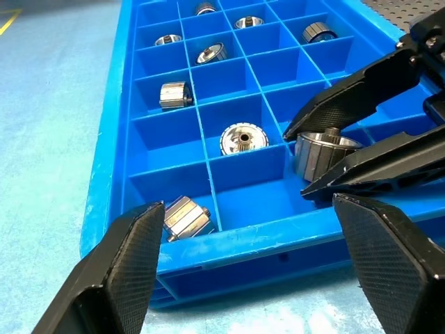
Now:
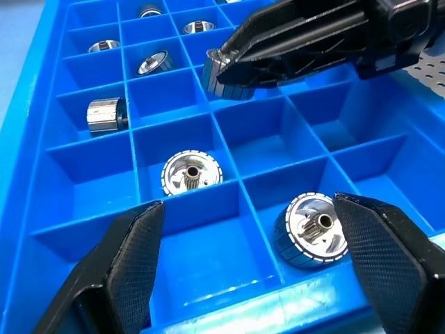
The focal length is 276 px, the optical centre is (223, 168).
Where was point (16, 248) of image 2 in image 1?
[122, 183]
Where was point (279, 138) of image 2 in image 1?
hidden
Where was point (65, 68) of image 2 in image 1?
[139, 58]
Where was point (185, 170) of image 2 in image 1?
[239, 137]
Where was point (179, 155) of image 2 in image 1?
[233, 126]
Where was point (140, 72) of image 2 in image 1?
[199, 61]
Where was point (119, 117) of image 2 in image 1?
[185, 97]
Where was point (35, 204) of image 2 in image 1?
[129, 157]
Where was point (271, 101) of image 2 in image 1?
[314, 84]
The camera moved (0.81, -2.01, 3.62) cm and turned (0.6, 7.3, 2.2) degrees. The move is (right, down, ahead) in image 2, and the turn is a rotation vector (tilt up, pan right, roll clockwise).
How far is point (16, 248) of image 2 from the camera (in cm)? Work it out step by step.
Same point in image 1: (122, 183)
Lens distortion: small
With the camera's turn undone = (122, 183) rotated by (-0.6, -7.3, -2.2) degrees = (81, 192)
Disparity in x = 81 - 16 = 65 px
Pixels from centre = 81 - 223 = -142 px
Depth = (focal length * move right - pixels from centre * move ahead) / disparity = (276 * 0.81 - (-142) * 3.62) / 65 = (223.56 - (-514.04)) / 65 = 737.6 / 65 = 11.3 cm
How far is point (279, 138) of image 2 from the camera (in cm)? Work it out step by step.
Same point in image 1: hidden, so can't triangulate
Depth by eye ~ 20.2 cm
